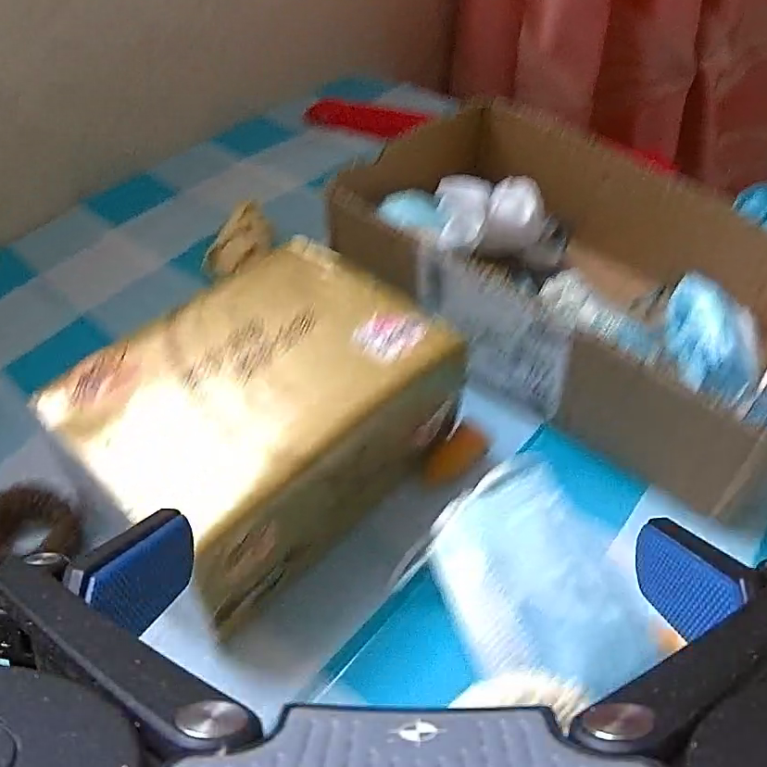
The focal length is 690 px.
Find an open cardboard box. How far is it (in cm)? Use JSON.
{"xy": [626, 364], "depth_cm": 25.0}
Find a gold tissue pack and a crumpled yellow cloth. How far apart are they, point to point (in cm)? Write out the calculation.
Gold tissue pack: pixel (256, 390), depth ≈ 22.5 cm
Crumpled yellow cloth: pixel (238, 233), depth ≈ 35.3 cm
Offset across the image ≈ 8.8 cm
Depth offset = 35.3 - 22.5 = 12.8 cm
Distance = sqrt(offset across the image^2 + depth offset^2) = sqrt(8.8^2 + 12.8^2) = 15.5 cm
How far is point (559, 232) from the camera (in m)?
0.39
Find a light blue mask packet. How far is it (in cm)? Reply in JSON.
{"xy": [534, 560], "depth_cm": 21.8}
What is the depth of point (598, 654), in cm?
20.5
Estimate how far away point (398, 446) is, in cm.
25.2
